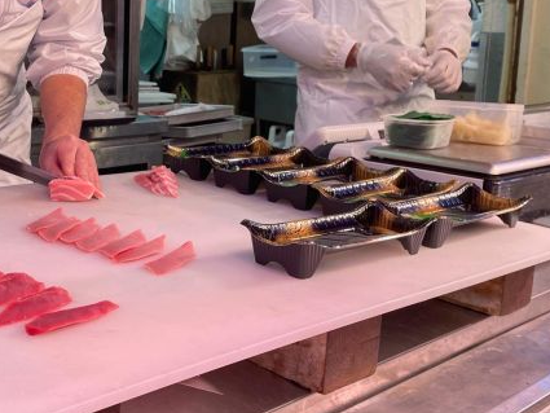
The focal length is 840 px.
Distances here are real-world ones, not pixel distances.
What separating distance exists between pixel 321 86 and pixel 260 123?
4.13 metres

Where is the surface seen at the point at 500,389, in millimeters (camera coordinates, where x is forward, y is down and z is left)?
(1342, 272, -335)

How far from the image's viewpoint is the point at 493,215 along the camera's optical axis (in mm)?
1568

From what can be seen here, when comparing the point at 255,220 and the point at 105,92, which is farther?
the point at 105,92

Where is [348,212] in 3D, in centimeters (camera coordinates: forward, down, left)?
(142, 1, -12)

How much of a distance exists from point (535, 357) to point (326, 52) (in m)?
1.57

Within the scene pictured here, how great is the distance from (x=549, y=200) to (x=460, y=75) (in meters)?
1.10

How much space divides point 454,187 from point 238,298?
2.13 feet

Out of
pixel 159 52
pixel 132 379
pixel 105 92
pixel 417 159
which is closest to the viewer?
pixel 132 379

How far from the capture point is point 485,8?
183 inches

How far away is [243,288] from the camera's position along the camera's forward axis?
1.20 m

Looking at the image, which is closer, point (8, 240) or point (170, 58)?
point (8, 240)

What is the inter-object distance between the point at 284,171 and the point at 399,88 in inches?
48.2

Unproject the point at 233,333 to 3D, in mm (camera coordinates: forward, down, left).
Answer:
(1038, 154, 52)

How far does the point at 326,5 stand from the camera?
300cm

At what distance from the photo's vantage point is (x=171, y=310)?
1.09 meters

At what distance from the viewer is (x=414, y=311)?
158 centimetres

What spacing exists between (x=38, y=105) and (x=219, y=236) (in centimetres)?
275

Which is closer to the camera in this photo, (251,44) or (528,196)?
(528,196)

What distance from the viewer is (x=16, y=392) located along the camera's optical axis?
0.84 m

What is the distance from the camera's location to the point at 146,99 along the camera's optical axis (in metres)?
4.60

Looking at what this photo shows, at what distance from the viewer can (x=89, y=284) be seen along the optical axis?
117 centimetres

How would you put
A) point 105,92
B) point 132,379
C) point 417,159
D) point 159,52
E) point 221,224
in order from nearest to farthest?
point 132,379, point 221,224, point 417,159, point 105,92, point 159,52
